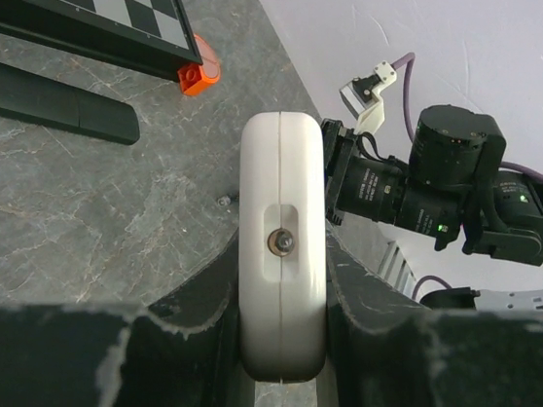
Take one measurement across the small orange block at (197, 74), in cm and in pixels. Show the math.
Actual span ≈ 6.2 cm
Opposite edges: (188, 96), (210, 48)
Span in the image = √((210 - 188)² + (96 - 48)²) = 53 px
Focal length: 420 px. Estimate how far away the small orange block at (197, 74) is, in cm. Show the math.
Depth = focal length · actual span / span in the image = 420 · 6.2 / 53 = 49.1 cm
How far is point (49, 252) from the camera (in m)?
0.266
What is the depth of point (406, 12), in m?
0.726
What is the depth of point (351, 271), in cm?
9.6
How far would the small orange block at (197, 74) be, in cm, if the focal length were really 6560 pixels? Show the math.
Depth = focal length · actual span / span in the image = 6560 · 6.2 / 53 = 767.4 cm
